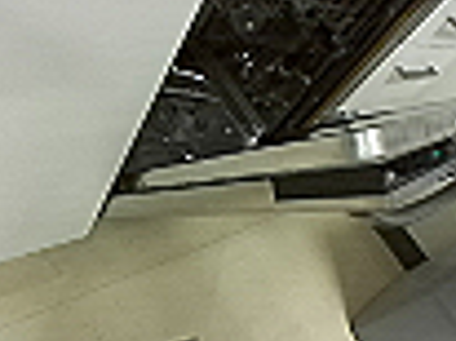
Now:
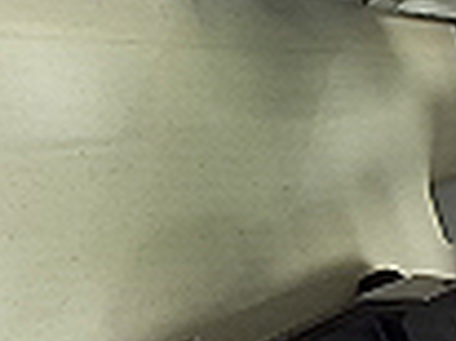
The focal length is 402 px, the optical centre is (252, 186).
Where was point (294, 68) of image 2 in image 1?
[172, 231]
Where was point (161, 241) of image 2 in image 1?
out of view
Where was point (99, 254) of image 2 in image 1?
out of view
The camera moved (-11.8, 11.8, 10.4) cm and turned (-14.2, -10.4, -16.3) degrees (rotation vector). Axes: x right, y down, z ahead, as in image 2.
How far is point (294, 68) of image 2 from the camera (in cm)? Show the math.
In image 1: (172, 231)
Lens distortion: small
Without the rotation = (172, 231) rotated by (14.2, 10.4, 16.3) degrees = (250, 118)
Shift in y = 118 - 68 = 50 px
Pixels from centre = 118 - 186 = -68 px
Depth = (focal length * move down - pixels from centre * move ahead) / shift = (402 * 11.8 - (-68) * 10.4) / 50 = (4743.6 - (-707.2)) / 50 = 5450.8 / 50 = 109.0 cm
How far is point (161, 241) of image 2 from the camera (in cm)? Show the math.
In image 1: out of view, so can't triangulate
Estimated depth ≈ 78.7 cm
